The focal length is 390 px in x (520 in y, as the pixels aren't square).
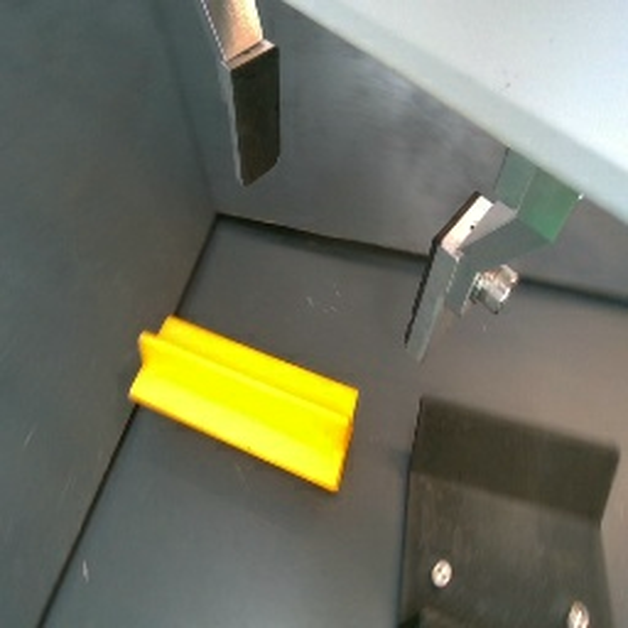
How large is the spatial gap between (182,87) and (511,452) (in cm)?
36.2

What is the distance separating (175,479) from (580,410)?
298 millimetres

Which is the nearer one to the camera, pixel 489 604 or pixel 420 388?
pixel 489 604

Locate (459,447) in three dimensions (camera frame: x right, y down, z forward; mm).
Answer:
(101, 64, 251)

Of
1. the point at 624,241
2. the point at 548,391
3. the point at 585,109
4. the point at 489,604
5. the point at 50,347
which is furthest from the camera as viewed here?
the point at 624,241

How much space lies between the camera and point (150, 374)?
270 millimetres

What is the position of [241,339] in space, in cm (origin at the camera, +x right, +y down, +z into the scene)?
(-5.4, 1.4, 32.1)

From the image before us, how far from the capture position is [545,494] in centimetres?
24.4

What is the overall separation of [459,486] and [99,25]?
38.7 cm

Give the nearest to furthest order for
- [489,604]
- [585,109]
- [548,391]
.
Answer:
[585,109] → [489,604] → [548,391]

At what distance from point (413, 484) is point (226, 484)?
0.419 feet

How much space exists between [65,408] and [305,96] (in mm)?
269

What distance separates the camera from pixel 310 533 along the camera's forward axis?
25.2cm

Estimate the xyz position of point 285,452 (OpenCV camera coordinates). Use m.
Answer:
(-0.013, 0.064, 0.242)

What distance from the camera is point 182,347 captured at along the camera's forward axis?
0.28 metres

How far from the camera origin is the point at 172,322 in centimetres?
28.9

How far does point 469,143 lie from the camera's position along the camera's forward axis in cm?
32.3

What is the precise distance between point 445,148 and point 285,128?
14.2cm

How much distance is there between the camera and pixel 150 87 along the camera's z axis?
343 mm

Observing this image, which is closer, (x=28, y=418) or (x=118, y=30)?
(x=28, y=418)

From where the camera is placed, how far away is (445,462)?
25.5cm

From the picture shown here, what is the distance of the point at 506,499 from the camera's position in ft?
0.82

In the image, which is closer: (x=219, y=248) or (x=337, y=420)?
(x=337, y=420)
